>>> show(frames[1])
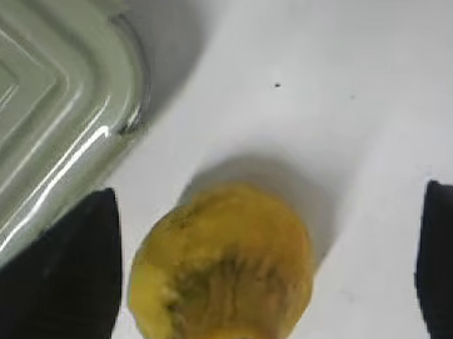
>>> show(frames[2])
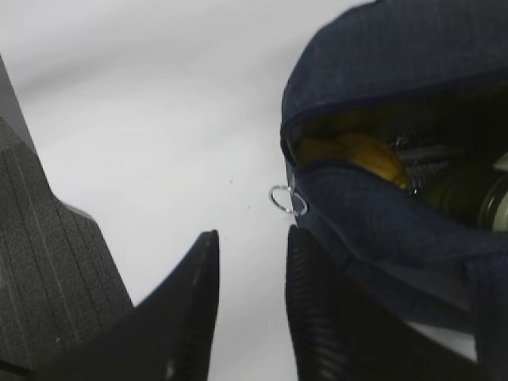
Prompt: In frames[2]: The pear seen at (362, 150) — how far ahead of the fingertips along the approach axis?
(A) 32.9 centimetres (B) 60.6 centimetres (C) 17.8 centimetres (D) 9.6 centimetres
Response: C

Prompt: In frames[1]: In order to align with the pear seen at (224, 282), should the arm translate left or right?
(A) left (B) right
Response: A

